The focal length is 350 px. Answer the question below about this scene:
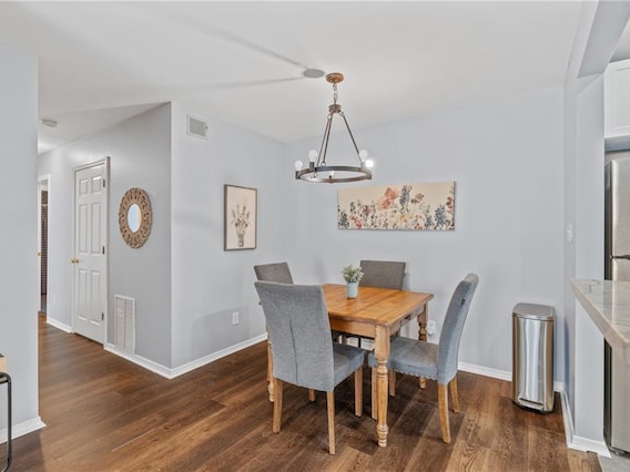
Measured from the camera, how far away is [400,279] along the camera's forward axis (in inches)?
133

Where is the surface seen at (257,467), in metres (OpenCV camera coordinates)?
(-0.32, 1.29, 1.92)

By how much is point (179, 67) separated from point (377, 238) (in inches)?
96.7

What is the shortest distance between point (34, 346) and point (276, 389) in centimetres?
163

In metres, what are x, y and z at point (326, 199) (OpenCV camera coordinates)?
(0.13, -0.43, 4.16)

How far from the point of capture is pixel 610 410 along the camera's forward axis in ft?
7.05

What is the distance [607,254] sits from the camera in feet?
7.12

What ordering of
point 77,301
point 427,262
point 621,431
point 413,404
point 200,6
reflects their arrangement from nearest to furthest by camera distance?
point 200,6 → point 621,431 → point 413,404 → point 427,262 → point 77,301

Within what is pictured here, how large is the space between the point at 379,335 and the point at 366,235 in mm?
1790

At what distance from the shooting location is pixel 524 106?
3.04 metres

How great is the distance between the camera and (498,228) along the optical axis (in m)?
3.14

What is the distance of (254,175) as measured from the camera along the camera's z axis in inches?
160

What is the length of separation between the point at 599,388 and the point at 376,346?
1.30 m

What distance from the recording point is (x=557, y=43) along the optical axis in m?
2.23

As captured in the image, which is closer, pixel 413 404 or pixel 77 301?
pixel 413 404

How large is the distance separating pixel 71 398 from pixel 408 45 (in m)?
3.52

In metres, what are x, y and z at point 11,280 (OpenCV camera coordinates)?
(-1.91, 0.28, 2.10)

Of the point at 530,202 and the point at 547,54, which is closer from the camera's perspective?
the point at 547,54

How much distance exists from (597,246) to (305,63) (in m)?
2.16

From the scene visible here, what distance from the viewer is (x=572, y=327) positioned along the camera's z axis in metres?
2.31

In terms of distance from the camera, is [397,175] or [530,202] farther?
[397,175]

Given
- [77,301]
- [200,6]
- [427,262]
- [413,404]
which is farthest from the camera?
[77,301]

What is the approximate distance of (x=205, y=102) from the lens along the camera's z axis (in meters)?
3.11
